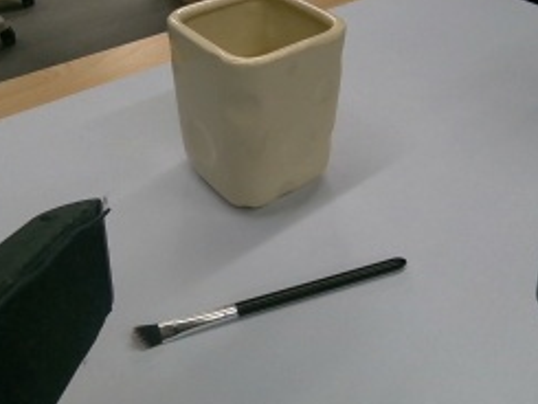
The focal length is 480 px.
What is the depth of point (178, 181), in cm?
32.5
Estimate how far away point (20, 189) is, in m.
0.316
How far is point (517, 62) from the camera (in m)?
0.461
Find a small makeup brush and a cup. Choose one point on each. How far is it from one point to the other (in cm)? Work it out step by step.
Small makeup brush: at (152, 334), depth: about 23.8 cm
Cup: at (255, 42), depth: about 31.4 cm
Offset in the image plane: about 17.7 cm
Depth offset = 31.4 - 23.8 = 7.6 cm
Total distance = sqrt(offset in the image plane^2 + depth offset^2) = sqrt(17.7^2 + 7.6^2) = 19.3 cm
